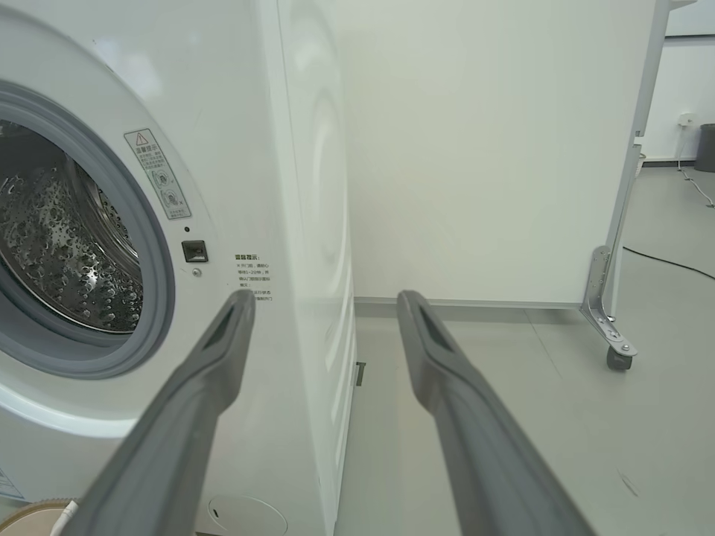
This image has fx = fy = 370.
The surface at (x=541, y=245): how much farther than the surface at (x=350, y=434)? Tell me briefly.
Just about 8.7 inches.
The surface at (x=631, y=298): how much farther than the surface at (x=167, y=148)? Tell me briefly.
Just about 34.0 inches.
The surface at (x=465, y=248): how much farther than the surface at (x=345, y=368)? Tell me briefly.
Just about 11.6 inches.
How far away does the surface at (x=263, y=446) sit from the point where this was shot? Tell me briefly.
Close to 15.5 inches.
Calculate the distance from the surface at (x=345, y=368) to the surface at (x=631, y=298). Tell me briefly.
Estimated: 37.7 inches.
